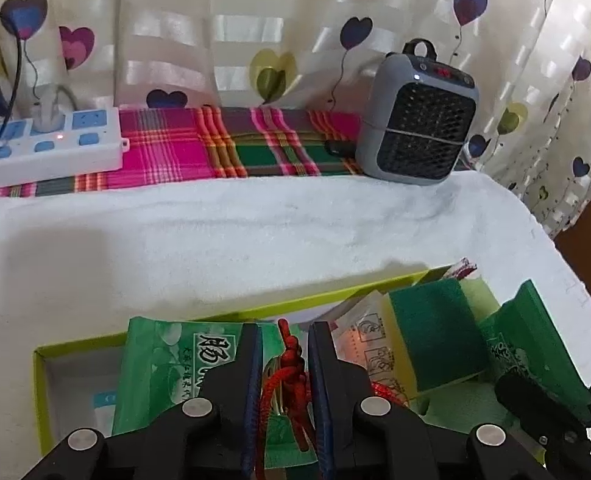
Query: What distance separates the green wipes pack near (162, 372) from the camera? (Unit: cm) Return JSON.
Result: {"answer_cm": 14.1}
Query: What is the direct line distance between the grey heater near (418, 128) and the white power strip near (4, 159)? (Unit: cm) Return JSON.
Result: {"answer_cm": 38.0}
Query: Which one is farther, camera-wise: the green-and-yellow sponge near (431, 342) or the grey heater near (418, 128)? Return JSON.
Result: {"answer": "grey heater"}
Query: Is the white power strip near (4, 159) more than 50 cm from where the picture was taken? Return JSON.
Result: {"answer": false}
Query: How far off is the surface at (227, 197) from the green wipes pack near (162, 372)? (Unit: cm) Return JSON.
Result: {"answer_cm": 18.2}
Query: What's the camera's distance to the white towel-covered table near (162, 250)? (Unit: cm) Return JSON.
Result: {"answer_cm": 24.0}
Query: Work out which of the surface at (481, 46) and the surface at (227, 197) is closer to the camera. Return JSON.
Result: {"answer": "surface at (227, 197)"}
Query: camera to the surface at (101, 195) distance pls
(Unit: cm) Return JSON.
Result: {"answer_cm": 26.2}
